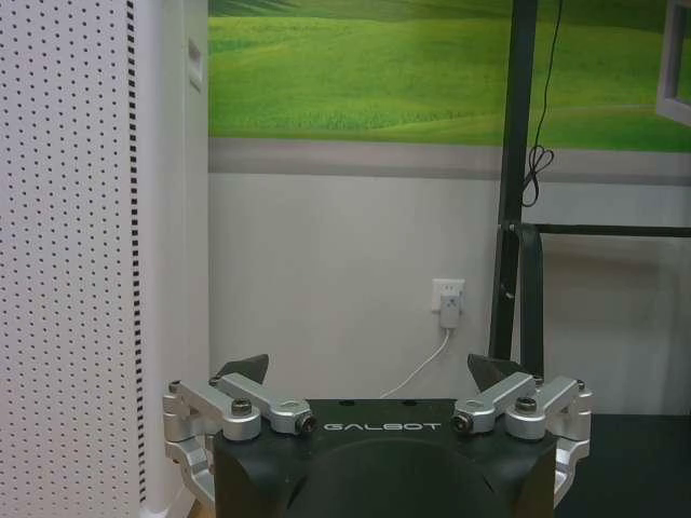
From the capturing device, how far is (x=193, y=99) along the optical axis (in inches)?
28.73

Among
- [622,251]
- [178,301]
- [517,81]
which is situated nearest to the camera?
[178,301]

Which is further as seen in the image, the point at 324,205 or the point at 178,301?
the point at 324,205

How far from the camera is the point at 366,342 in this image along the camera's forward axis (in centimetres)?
111.6

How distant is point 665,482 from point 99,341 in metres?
1.064

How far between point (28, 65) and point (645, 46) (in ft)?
4.252

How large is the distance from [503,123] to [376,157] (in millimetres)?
331

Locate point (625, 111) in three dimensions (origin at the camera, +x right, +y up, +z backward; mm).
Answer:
(709, 392, -1075)

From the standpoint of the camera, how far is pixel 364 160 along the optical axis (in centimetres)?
105.7

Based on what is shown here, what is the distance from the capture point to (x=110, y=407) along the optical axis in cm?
59.9

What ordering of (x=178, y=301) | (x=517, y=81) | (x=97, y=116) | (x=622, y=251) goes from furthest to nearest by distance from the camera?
1. (x=622, y=251)
2. (x=517, y=81)
3. (x=178, y=301)
4. (x=97, y=116)

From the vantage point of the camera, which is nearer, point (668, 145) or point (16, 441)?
point (16, 441)

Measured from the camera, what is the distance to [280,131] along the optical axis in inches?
40.90

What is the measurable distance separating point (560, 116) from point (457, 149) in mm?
277

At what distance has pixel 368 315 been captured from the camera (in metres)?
1.107

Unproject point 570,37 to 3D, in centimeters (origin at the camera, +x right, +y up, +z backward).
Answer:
(55.4, 56.6, -104.6)

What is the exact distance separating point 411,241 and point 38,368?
2.635ft

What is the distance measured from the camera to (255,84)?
1.023 meters

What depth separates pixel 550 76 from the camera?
41.54 inches

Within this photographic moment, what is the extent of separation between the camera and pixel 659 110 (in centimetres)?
107.9

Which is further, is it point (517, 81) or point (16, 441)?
point (517, 81)

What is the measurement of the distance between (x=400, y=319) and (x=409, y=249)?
0.185 meters

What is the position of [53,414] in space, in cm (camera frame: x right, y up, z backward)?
(-41.2, -21.0, -59.5)
